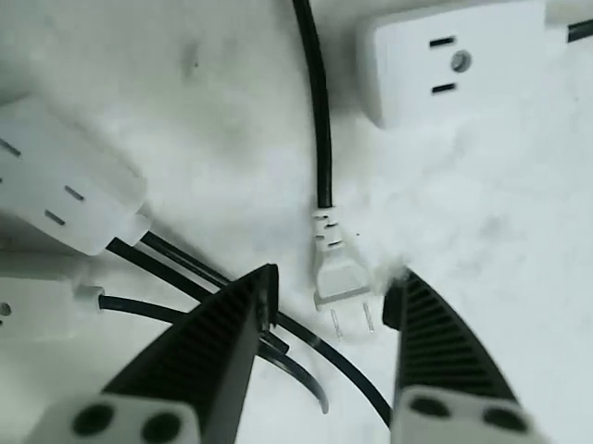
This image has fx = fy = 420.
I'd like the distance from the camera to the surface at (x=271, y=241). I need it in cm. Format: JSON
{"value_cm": 16.1}
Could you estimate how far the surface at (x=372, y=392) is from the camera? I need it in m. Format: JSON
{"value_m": 0.178}
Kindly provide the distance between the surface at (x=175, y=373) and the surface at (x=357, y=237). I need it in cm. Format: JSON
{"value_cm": 9.0}
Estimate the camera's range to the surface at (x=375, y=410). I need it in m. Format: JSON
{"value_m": 0.182}
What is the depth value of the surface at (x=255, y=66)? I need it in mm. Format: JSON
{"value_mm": 134}
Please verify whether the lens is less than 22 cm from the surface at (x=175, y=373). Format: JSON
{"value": true}
